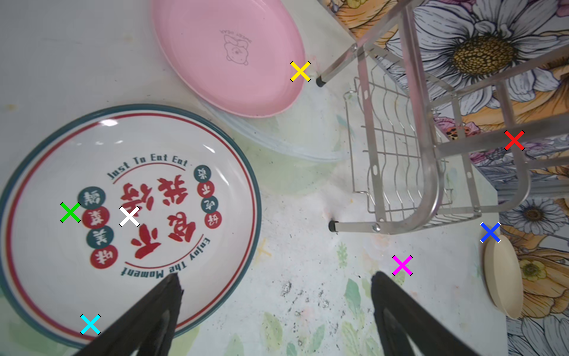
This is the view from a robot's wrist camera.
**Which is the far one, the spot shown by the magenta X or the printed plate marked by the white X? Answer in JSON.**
{"estimate": "spot shown by the magenta X"}

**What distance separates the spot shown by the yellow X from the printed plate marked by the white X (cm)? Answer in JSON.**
{"estimate_cm": 27.4}

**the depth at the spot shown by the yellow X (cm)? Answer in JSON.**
{"estimate_cm": 30.0}

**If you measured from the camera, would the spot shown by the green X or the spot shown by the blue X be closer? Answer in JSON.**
{"estimate": "spot shown by the green X"}

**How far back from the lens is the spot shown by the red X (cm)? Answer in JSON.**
{"estimate_cm": 14.7}

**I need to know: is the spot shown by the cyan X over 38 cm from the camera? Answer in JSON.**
{"estimate": false}

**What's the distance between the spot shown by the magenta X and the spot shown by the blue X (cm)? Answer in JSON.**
{"estimate_cm": 46.3}

